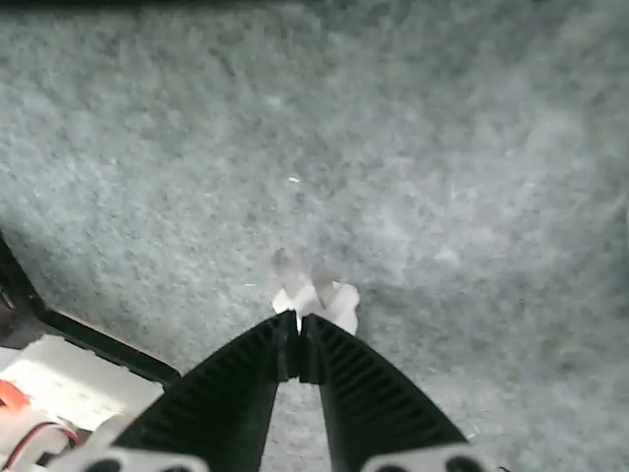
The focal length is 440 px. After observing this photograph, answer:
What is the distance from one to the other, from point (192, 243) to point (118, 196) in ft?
0.09

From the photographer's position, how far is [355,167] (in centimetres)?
11.2

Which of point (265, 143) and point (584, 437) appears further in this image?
point (584, 437)

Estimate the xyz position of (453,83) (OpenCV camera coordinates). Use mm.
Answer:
(28, -32, 94)

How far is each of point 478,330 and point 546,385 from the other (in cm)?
3.3

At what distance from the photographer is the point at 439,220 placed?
0.12 metres

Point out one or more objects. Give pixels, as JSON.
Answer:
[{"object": "white two-prong plug", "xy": [329, 298]}]

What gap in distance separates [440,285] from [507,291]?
0.059 ft

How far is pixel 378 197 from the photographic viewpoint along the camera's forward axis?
0.379ft

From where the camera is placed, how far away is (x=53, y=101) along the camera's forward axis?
0.400ft

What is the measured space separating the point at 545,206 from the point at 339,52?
0.197ft

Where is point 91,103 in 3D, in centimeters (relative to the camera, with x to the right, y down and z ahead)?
(-6.2, -3.6, 11.9)

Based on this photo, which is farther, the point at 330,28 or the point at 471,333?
the point at 471,333

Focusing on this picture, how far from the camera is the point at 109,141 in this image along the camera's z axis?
0.413ft

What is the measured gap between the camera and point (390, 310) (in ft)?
0.46

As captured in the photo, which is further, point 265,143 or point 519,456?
point 519,456

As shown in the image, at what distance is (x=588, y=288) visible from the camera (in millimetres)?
118

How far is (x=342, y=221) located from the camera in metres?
0.12
